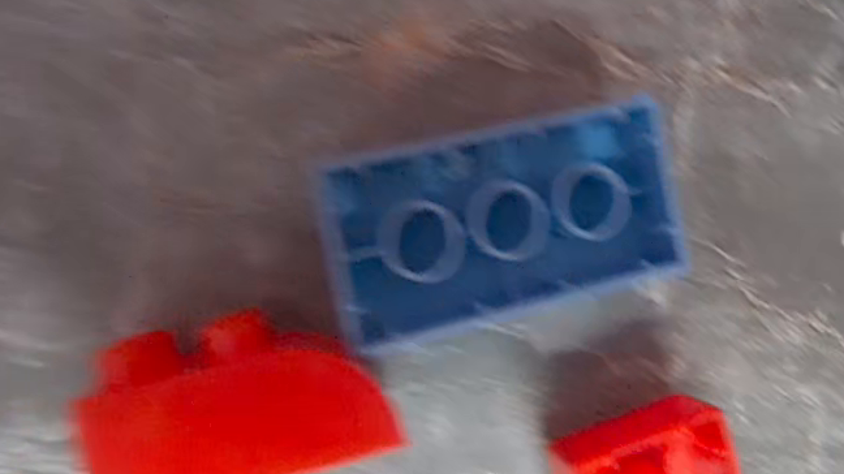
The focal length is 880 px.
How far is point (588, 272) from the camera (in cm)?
16.3
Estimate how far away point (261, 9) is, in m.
0.169
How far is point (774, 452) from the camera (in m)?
0.197
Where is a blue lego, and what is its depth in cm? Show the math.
Pixel: (483, 225)
Opposite edges: (327, 261), (670, 189)
Apparent size = √((670 − 327)² + (261 − 189)²) = 350 px
Real size ≈ 6.4 cm
Depth = focal length × real size / apparent size = 880 × 6.4 / 350 = 16.1 cm
